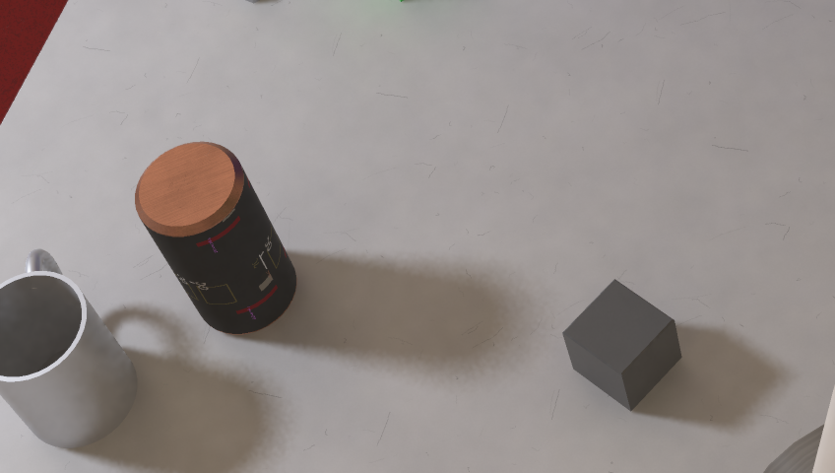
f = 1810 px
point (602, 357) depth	40 in
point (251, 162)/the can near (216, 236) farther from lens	Point (251, 162)
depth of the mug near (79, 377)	42 in
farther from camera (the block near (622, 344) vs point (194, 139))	Point (194, 139)
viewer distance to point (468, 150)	46 in
